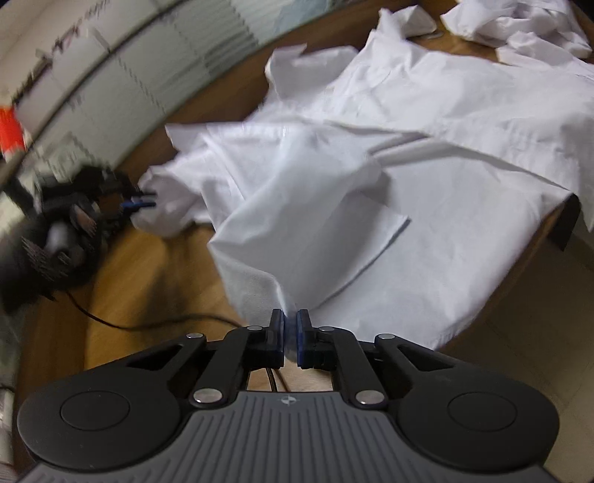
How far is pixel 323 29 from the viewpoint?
0.54m

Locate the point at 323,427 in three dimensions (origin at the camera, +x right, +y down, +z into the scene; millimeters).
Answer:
(8, 39, 53)

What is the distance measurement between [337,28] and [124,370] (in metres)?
0.81

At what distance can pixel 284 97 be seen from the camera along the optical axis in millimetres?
520

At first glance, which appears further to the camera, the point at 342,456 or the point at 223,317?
the point at 223,317

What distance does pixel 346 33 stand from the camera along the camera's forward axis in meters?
0.55

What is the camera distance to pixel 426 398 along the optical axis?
5.8cm

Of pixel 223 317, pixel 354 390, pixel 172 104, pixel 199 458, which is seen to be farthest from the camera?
pixel 172 104

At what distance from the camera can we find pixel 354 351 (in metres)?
0.09

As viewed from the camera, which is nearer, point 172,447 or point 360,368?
point 172,447

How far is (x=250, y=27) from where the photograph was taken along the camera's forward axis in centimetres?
51.3

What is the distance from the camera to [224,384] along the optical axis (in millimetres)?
68

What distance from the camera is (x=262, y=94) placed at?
0.60 m

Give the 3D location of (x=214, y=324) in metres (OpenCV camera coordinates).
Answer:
(-0.098, 0.097, 0.351)

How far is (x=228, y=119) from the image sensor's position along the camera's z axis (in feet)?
2.01

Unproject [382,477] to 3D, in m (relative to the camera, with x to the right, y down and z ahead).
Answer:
(0.018, 0.042, 0.036)

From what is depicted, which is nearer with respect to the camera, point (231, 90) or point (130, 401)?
point (130, 401)

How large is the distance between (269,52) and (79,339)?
32.45 inches

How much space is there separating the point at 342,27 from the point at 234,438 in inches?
32.53

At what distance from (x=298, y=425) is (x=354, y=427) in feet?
0.04

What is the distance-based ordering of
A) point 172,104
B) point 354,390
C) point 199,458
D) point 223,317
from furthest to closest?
1. point 172,104
2. point 223,317
3. point 354,390
4. point 199,458

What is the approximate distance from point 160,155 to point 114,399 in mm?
681

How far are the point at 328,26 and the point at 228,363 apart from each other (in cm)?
79.0
